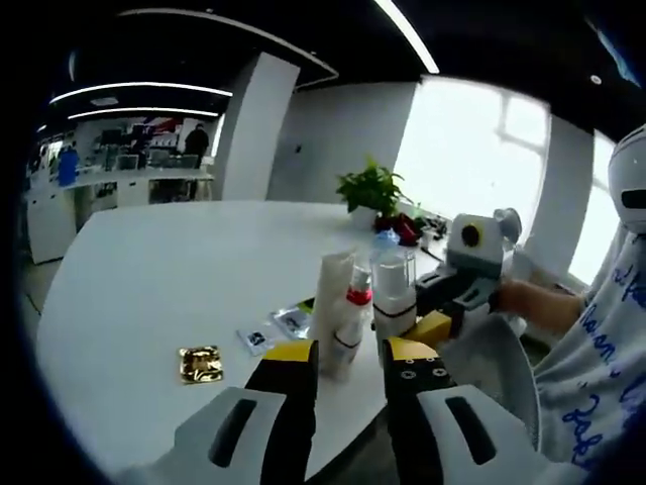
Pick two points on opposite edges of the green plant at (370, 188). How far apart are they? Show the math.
Physical size ≈ 27.5 cm
Edges: (359, 173), (390, 215)
Size in the image = sqrt((390 - 359)^2 + (215 - 173)^2) = 52 px
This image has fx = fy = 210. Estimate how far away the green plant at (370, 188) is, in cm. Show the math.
Distance from the camera = focal length * physical size / size in the image = 210 * 27.5 / 52 = 111.1 cm
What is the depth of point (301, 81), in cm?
282.4
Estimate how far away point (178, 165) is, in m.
2.501
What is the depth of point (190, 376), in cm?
18.8
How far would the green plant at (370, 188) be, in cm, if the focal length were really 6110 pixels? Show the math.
Distance from the camera = focal length * physical size / size in the image = 6110 * 27.5 / 52 = 3231.2 cm
